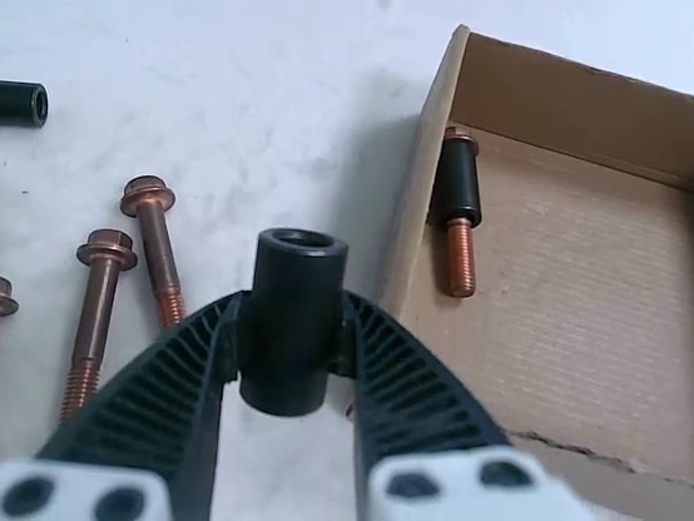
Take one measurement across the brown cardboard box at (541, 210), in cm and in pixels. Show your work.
Actual size: about 15.2 cm
Edge pixels: (541, 53), (541, 457)
Apparent size = 457 - 53 = 404 px
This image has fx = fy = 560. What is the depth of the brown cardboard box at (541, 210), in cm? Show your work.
Distance = focal length * actual size / apparent size = 560 * 15.2 / 404 = 21.1 cm
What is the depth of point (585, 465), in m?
0.193
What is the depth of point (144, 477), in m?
0.076
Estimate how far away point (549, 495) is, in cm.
7.4
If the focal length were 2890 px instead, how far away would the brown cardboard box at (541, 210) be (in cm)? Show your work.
Distance = focal length * actual size / apparent size = 2890 * 15.2 / 404 = 108.7 cm
